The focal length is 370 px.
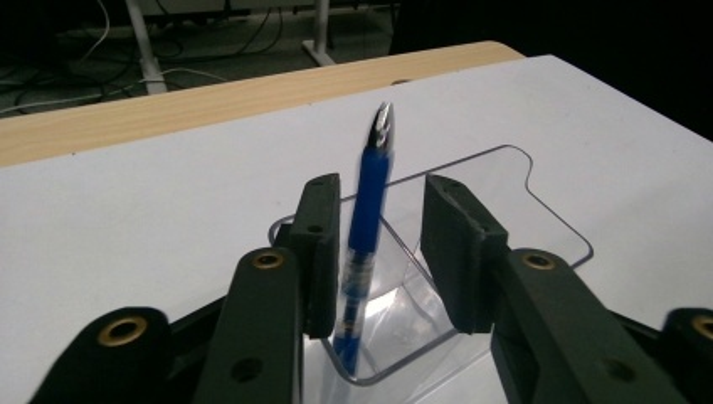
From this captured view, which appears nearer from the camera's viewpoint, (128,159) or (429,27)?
(128,159)

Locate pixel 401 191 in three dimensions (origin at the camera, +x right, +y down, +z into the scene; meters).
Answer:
(0.019, -0.005, 0.156)

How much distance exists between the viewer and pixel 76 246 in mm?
221

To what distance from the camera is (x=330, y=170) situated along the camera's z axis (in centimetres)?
29.5

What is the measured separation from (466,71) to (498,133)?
124 millimetres

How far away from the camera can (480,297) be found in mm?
81

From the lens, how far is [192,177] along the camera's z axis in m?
0.271

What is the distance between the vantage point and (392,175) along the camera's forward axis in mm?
301

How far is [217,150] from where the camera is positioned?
29.4 cm

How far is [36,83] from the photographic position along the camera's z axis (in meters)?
1.324

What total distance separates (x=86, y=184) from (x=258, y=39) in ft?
5.631

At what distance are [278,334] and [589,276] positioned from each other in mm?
273

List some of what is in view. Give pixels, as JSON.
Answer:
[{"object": "clear holder", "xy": [407, 317]}, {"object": "blue pen", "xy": [365, 209]}]

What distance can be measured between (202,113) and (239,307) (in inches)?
13.40

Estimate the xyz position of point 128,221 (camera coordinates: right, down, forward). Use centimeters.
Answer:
(-15.0, 1.2, 23.8)

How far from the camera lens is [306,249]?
7.8 centimetres

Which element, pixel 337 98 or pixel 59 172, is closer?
pixel 59 172

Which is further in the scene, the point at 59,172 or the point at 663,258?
the point at 663,258
